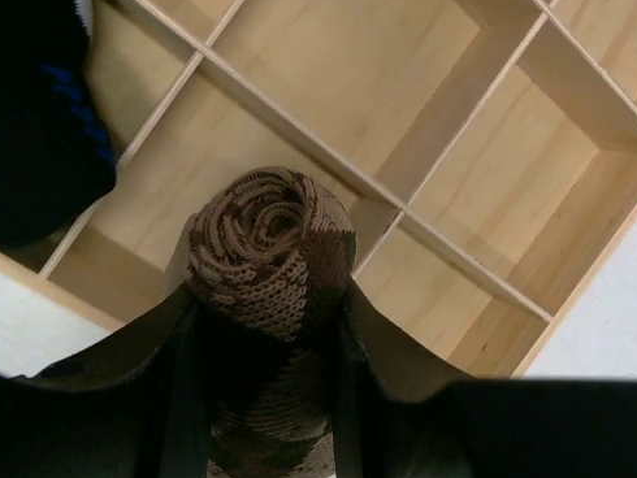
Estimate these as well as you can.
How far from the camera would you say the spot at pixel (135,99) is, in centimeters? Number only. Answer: 22.6
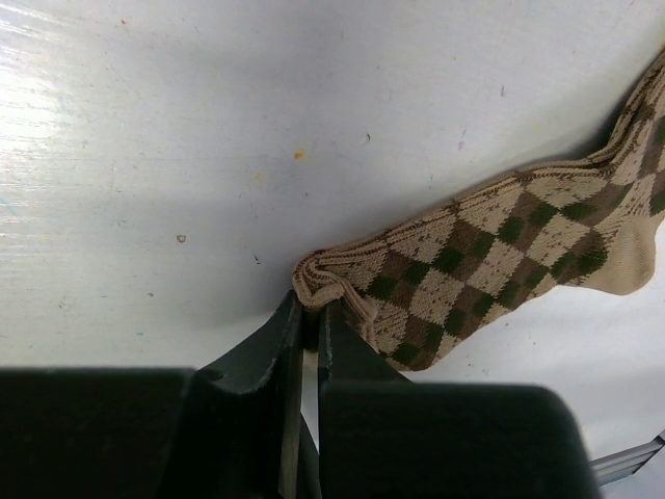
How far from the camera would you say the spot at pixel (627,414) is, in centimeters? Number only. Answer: 40.6
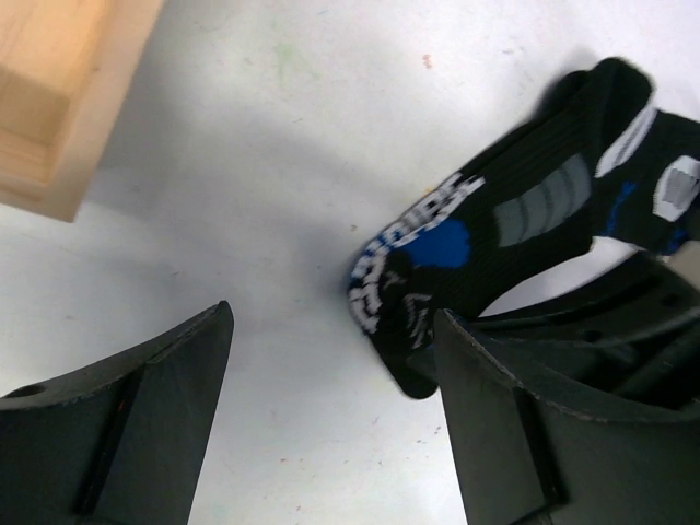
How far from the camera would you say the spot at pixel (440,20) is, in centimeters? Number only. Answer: 17.3
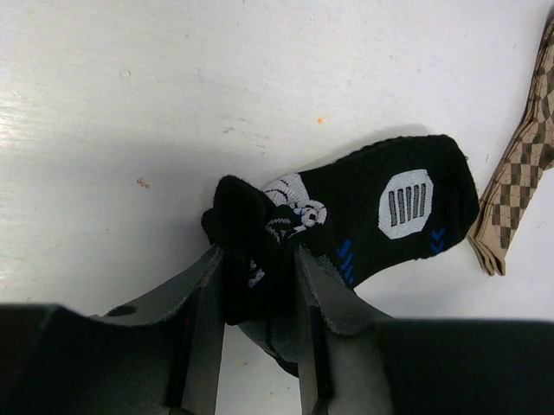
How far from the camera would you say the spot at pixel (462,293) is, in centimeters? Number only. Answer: 32.7
